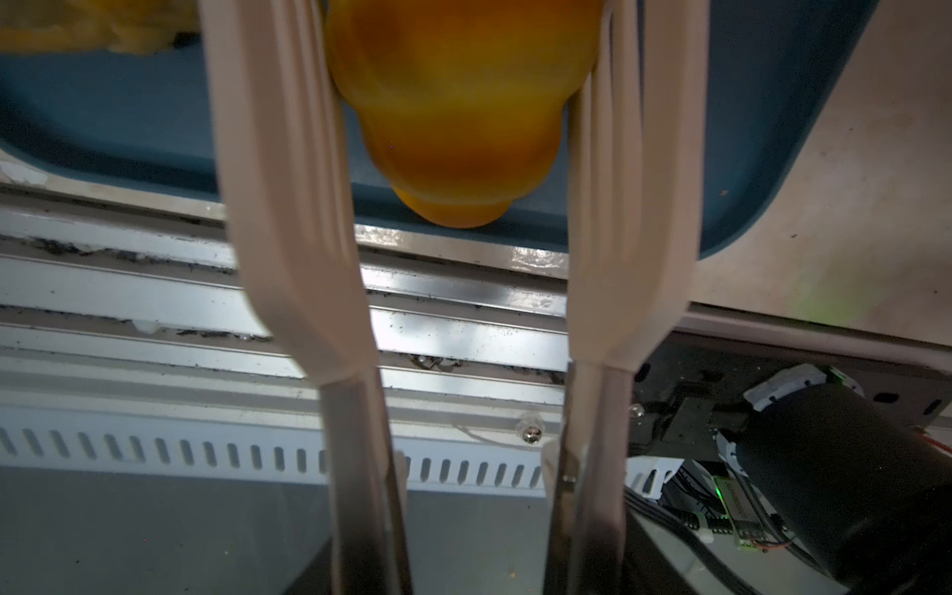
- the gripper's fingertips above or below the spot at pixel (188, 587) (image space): Above
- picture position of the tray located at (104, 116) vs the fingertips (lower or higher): Higher
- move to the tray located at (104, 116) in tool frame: Left by 4.7 inches / up by 3.4 inches / forward by 2.3 inches
